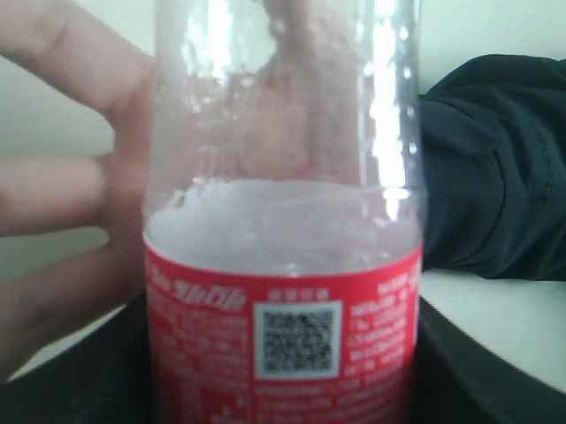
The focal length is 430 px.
distance camera the surface at (177, 316)
Measure in centimetres.
Answer: 7.3 cm
I need to know which is nearer the camera, the surface at (104, 17) or the surface at (447, 28).
Answer: the surface at (104, 17)
Quick one: depth of the surface at (123, 82) (centimetres)?
Answer: 11.2 cm
What distance is the surface at (460, 354) from the camera at (centimetres)?
Answer: 8.0 cm
Is it the surface at (103, 147) or the surface at (314, 331) that's farther from the camera?
Answer: the surface at (103, 147)
Determine the distance from the surface at (177, 316) to the surface at (314, 331). Measure in centimetres.
Answer: 2.3 cm
Measure how far the surface at (460, 354) and the surface at (104, 17) are from each other. Measure in centimetres.
Answer: 18.4 cm
